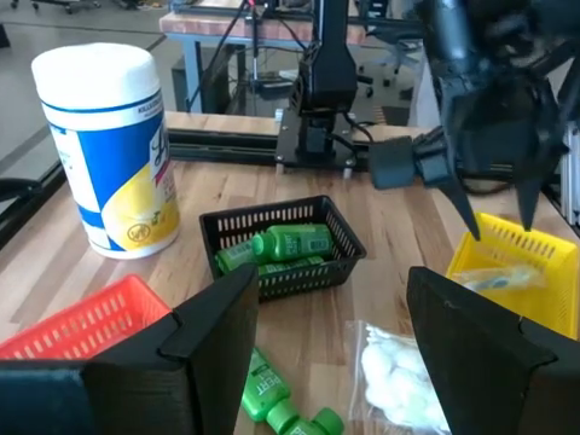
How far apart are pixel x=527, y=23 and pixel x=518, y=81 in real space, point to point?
0.042 meters
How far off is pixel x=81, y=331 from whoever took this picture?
0.335 meters
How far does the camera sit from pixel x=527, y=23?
0.243 meters
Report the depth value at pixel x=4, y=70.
3.392 meters
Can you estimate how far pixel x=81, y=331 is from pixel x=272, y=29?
1.422 meters
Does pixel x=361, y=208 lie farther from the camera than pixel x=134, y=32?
no
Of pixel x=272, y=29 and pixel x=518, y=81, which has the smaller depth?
pixel x=518, y=81
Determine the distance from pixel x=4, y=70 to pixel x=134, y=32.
1.315 meters
